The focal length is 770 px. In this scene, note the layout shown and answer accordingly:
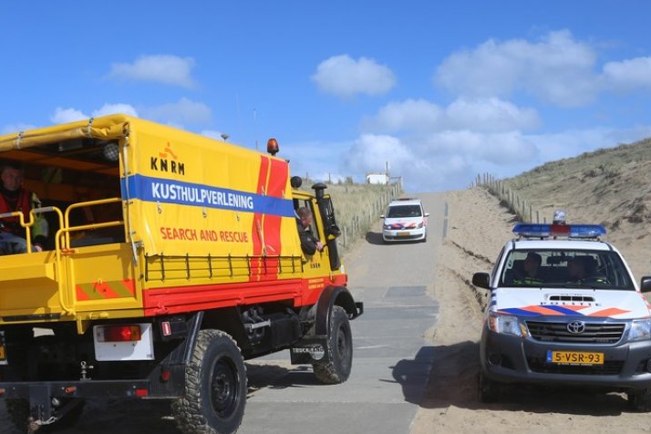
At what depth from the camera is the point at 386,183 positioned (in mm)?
71240

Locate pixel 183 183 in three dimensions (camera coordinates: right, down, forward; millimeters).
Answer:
(-1304, -304, 7098)

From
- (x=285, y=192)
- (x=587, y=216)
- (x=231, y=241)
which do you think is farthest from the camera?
(x=587, y=216)

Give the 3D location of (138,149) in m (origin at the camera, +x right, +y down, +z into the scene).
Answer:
(-1.56, -0.56, 6.45)

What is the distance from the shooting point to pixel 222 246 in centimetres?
760

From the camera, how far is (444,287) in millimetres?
23073

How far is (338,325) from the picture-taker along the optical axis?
10.3 metres

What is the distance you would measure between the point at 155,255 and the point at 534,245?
17.2 ft

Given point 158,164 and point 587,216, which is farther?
point 587,216

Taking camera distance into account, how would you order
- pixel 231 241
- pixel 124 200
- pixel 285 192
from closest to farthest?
pixel 124 200 < pixel 231 241 < pixel 285 192

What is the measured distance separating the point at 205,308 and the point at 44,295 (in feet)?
4.64

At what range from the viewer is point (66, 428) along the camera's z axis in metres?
8.10

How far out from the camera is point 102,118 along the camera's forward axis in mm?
6497

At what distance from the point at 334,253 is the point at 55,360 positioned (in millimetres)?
4825

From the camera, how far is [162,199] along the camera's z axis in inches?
264

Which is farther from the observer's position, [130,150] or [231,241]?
[231,241]

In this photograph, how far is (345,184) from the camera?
65.8 m

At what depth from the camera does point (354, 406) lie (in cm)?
864

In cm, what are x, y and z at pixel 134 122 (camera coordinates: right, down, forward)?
(-160, -79, 649)

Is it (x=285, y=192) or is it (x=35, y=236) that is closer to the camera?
(x=35, y=236)

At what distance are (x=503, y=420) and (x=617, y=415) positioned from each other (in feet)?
4.02

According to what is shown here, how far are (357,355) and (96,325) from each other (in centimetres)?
688

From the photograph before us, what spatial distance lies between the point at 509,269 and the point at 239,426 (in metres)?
3.87
